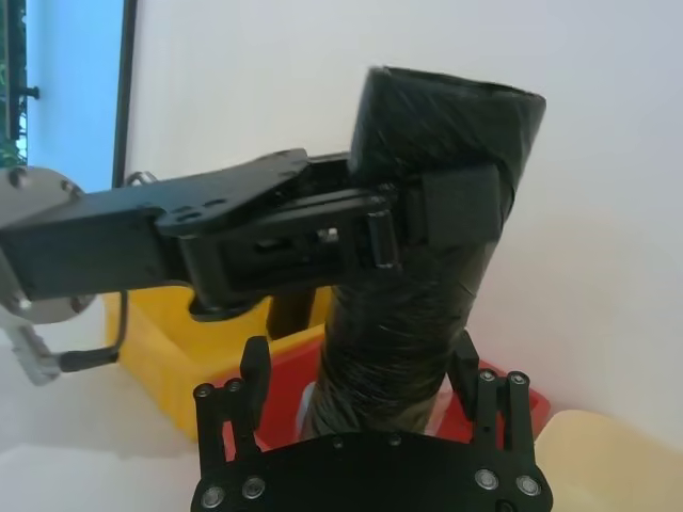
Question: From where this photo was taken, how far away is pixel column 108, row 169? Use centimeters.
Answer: 96.2 centimeters

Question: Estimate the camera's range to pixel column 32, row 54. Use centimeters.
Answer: 130.4 centimeters

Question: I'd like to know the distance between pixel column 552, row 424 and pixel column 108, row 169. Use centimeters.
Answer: 100.2 centimeters

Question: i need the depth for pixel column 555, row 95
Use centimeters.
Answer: 34.0 centimeters

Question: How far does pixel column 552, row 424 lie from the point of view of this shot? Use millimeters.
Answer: 319 millimeters

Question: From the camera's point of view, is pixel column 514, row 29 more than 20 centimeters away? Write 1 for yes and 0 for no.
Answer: 1

